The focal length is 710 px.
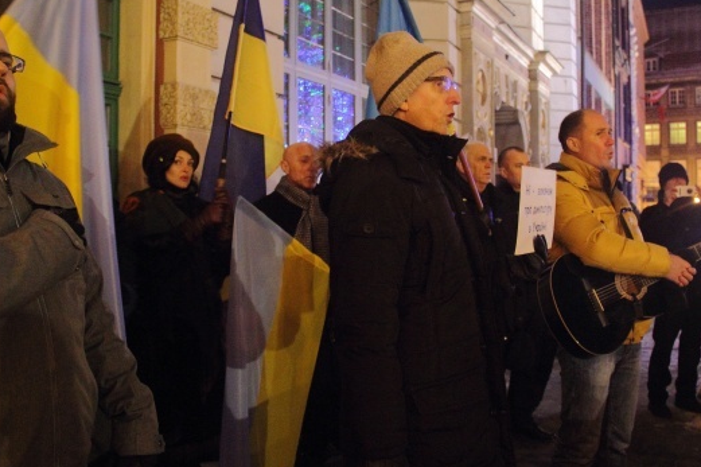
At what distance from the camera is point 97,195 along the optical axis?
3162mm

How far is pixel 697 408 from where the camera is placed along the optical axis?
21.0 feet

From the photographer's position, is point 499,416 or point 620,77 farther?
point 620,77

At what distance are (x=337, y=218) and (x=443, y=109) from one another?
25.3 inches

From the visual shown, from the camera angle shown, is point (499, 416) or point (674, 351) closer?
point (499, 416)

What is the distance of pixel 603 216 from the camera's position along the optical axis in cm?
380

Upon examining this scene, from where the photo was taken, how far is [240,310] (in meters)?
2.79

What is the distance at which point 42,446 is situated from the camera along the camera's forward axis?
187cm

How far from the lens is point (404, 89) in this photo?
2.68 m

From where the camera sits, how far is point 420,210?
2.41 metres

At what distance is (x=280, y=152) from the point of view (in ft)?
15.0

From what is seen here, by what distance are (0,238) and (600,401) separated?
9.84 ft

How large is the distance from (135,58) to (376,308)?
4.00 metres

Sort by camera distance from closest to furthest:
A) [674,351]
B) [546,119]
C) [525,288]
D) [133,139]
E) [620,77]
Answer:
1. [525,288]
2. [133,139]
3. [674,351]
4. [546,119]
5. [620,77]

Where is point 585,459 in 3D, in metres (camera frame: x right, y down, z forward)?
(1.19, 1.15, 3.66)

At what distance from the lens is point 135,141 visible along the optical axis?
5.42m

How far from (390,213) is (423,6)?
9.44 meters

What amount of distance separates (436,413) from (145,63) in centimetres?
411

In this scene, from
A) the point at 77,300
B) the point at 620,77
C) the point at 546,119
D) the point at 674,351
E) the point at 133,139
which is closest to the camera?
the point at 77,300

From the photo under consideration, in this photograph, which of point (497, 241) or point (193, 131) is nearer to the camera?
point (497, 241)

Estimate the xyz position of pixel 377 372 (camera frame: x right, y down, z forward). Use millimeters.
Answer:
(84, 435, 2238)

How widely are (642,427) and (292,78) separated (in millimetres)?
4948

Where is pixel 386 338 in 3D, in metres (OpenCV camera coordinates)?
(0.11, 0.33, 2.26)
